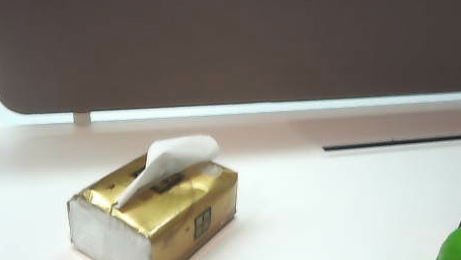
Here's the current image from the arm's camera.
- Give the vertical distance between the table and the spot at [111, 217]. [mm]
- around 59 mm
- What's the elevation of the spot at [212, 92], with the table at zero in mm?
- around 41 mm
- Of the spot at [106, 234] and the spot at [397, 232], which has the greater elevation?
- the spot at [106, 234]
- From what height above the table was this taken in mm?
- around 299 mm
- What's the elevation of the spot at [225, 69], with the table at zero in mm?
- around 76 mm
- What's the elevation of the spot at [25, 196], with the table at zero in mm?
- around 0 mm
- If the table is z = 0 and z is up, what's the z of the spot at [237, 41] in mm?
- around 117 mm
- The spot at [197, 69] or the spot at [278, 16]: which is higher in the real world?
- the spot at [278, 16]
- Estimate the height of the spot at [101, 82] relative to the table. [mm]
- around 63 mm
